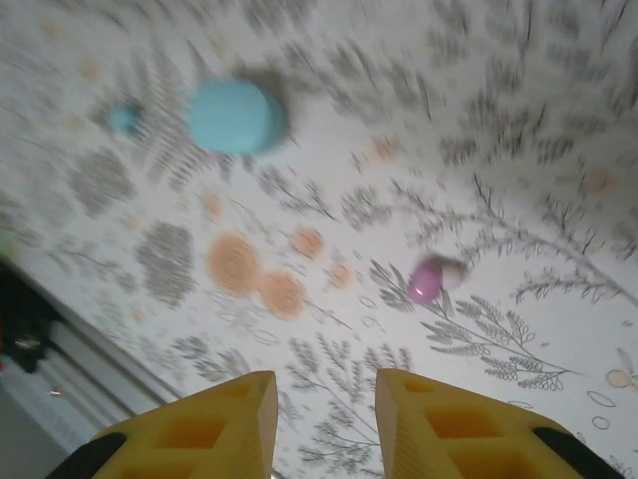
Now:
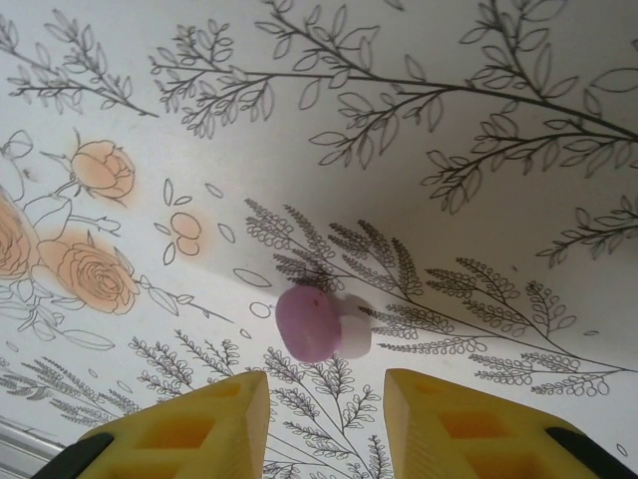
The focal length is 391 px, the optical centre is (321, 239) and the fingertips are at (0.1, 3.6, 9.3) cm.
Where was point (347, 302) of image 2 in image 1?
[415, 318]
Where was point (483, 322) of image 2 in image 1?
[487, 335]
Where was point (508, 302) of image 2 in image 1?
[499, 323]
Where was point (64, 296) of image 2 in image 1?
[262, 309]
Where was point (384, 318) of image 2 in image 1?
[434, 330]
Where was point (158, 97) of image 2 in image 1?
[342, 213]
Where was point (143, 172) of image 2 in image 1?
[326, 245]
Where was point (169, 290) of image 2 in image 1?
[321, 307]
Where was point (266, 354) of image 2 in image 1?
[366, 351]
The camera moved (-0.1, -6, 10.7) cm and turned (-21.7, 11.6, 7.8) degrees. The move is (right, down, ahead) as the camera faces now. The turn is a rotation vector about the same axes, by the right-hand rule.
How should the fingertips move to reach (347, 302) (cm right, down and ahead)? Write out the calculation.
In image 1: (415, 318)
Lens distortion: small
Corrected for the turn = (415, 318) rotated by (21.7, -11.6, -7.8) degrees = (333, 160)
Parallax in y = 160 - 302 = -142 px
Pixels from centre = 160 - 239 = -79 px
Depth = (focal length * move down - pixels from centre * move ahead) / parallax = (391 * (-6) - (-79) * 10.7) / (-142) = (-2346 - (-845.3)) / (-142) = -1500.7 / (-142) = 10.6 cm
Right of the camera = (x - centre x) * depth / focal length = (347 - 321) * 10.6 / 391 = 0.7 cm
Down from the camera = (y - centre y) * depth / focal length = (302 - 239) * 10.6 / 391 = 1.7 cm
Offset = (right, down, depth) - fingertips = (0.7, 1.7, 10.6) - (0.1, 3.6, 9.3) = (0.6, -1.9, 1.3) cm
Between the fingers? no
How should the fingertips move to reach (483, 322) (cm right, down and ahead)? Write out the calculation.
In image 1: (487, 335)
Lens distortion: small
Corrected for the turn = (487, 335) rotated by (21.7, -11.6, -7.8) degrees = (399, 167)
Parallax in y = 167 - 322 = -155 px
Pixels from centre = 167 - 239 = -72 px
Depth = (focal length * move down - pixels from centre * move ahead) / parallax = (391 * (-6) - (-72) * 10.7) / (-155) = (-2346 - (-770.4)) / (-155) = -1575.6 / (-155) = 10.2 cm
Right of the camera = (x - centre x) * depth / focal length = (483 - 321) * 10.2 / 391 = 4.2 cm
Down from the camera = (y - centre y) * depth / focal length = (322 - 239) * 10.2 / 391 = 2.2 cm
Offset = (right, down, depth) - fingertips = (4.2, 2.2, 10.2) - (0.1, 3.6, 9.3) = (4.1, -1.4, 0.9) cm
Between the fingers? maybe
